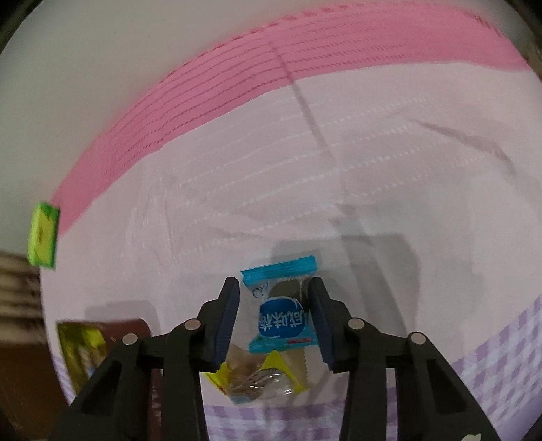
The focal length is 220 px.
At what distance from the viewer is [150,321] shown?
0.125 m

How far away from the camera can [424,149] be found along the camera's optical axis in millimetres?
96

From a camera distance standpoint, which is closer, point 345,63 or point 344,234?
point 344,234

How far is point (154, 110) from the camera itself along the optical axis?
178 millimetres

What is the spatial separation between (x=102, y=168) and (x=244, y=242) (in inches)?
8.32

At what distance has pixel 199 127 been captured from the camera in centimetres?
14.8

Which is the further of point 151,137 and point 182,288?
point 151,137

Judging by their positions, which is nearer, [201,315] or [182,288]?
[201,315]

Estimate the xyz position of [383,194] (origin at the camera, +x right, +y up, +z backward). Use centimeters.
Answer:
(5.7, 1.4, -9.9)

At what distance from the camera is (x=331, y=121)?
116mm

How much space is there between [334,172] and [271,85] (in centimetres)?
8.4

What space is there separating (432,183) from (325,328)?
0.299 ft

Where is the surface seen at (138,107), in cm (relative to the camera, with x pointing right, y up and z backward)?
(-15.5, 13.3, -19.4)

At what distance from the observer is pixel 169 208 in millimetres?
139

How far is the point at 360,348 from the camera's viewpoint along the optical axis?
0.193 ft

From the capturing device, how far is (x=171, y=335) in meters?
0.067

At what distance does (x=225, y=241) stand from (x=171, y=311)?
61 mm

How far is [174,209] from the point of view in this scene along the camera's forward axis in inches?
5.38

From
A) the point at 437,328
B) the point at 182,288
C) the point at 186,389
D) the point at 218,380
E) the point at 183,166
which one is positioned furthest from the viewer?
the point at 183,166

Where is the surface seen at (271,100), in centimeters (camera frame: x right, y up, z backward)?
(0.0, 8.2, -13.3)

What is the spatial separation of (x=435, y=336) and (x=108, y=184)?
0.945 feet

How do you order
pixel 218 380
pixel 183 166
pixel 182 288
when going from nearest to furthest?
1. pixel 218 380
2. pixel 182 288
3. pixel 183 166

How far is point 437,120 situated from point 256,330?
16.5 centimetres
